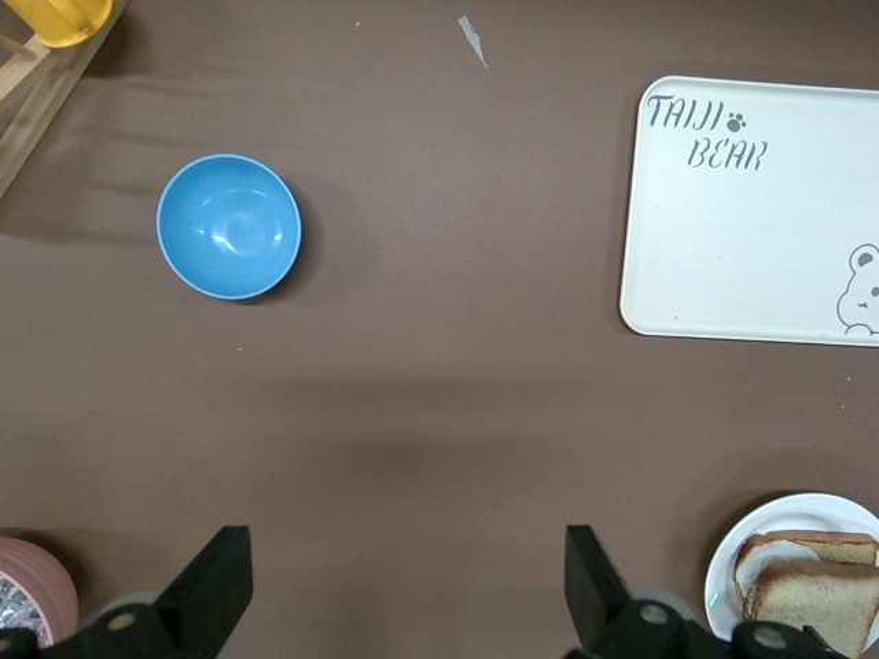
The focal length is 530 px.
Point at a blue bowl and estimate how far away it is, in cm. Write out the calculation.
Location: (227, 218)
Endpoints: (229, 154), (229, 298)
Span in pixels = 298 - 154 = 144 px
Real span ≈ 13.6 cm
Depth = focal length · real span / span in pixels = 530 · 13.6 / 144 = 50.1 cm
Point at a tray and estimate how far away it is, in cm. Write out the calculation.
Location: (751, 240)
Endpoints: (748, 338), (761, 85)
Span in pixels = √((761 - 748)² + (338 - 85)²) = 253 px
Real span ≈ 26.5 cm
Depth = focal length · real span / span in pixels = 530 · 26.5 / 253 = 55.5 cm
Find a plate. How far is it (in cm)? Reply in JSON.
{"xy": [811, 511], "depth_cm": 58.3}
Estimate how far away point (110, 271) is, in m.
0.547
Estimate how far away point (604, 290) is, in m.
0.567
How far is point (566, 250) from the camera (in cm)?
56.0
